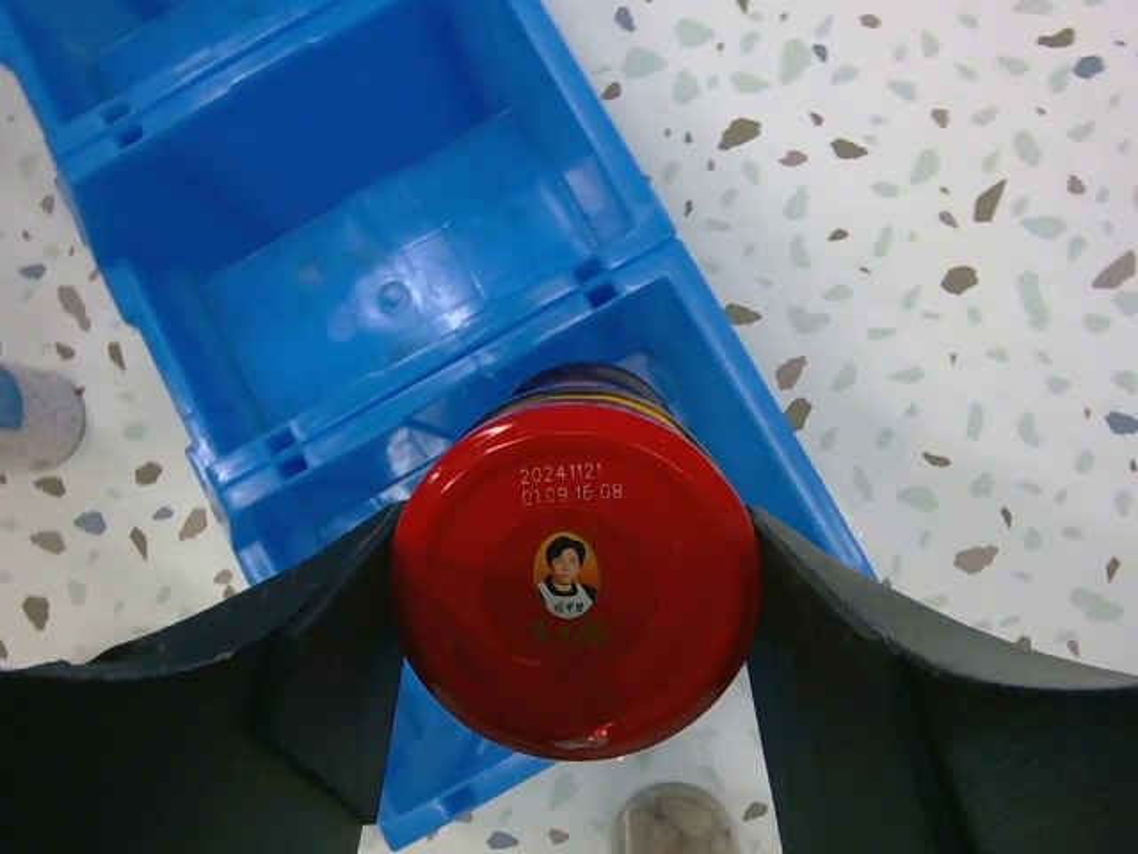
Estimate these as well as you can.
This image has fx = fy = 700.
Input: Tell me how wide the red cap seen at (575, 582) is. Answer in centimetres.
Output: 6.3 cm wide.
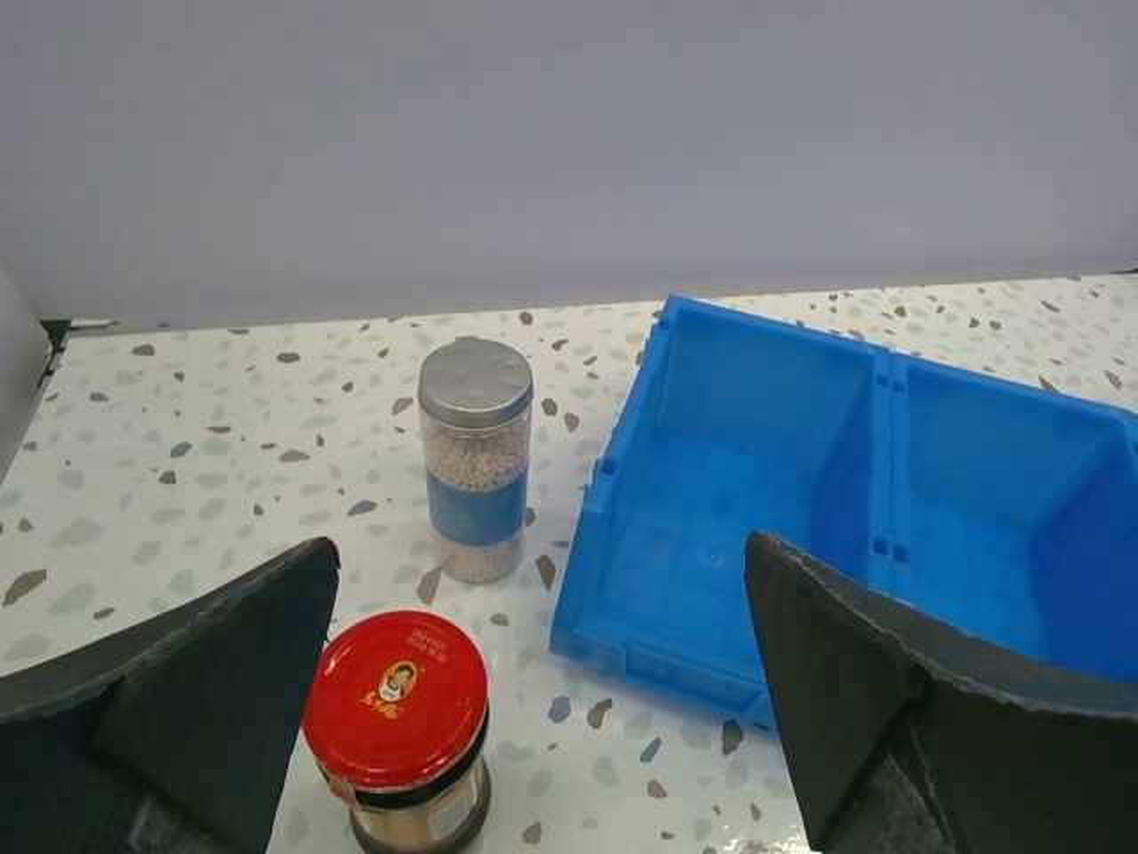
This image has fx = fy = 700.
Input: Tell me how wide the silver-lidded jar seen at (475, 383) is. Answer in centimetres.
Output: 5.4 cm wide.
